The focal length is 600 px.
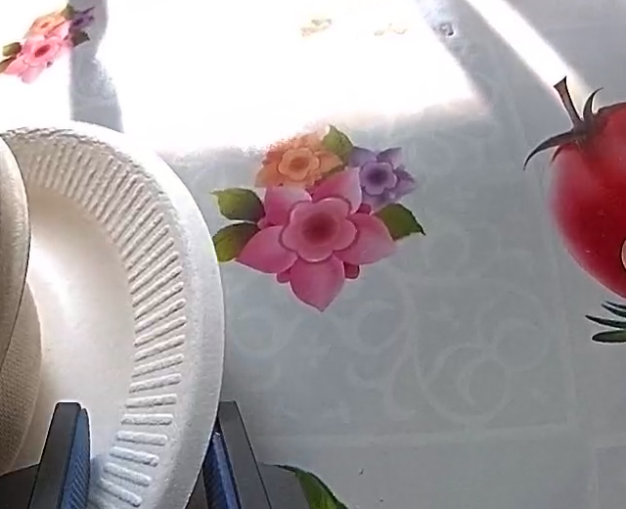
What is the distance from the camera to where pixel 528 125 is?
165 millimetres

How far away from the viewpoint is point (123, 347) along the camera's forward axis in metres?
0.121

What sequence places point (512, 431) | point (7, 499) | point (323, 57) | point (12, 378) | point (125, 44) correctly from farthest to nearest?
point (125, 44)
point (323, 57)
point (512, 431)
point (12, 378)
point (7, 499)

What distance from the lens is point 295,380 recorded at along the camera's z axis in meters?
0.140

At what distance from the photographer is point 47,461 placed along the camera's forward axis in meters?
0.089

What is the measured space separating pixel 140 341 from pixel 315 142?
0.087 metres

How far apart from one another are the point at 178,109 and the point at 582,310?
0.144 m

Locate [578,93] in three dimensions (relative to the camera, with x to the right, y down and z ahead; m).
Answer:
(0.084, -0.047, 0.168)

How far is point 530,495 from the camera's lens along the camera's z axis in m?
0.115

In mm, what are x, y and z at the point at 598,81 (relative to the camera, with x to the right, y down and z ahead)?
(92, -52, 169)

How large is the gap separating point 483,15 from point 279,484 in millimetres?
170

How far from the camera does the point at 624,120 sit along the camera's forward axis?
0.159 m

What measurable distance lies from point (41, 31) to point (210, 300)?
0.712 ft

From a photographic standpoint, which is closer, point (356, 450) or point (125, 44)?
point (356, 450)

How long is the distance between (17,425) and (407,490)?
0.083 m

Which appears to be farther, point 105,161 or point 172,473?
point 105,161

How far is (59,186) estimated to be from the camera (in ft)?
0.486

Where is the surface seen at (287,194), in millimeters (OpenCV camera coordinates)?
(-7, -17, 170)

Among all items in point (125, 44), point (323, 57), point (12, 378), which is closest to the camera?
point (12, 378)

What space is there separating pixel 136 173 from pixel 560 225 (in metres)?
0.108

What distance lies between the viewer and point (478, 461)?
122 mm

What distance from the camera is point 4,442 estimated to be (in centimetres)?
10.1

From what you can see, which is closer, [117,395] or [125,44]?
[117,395]
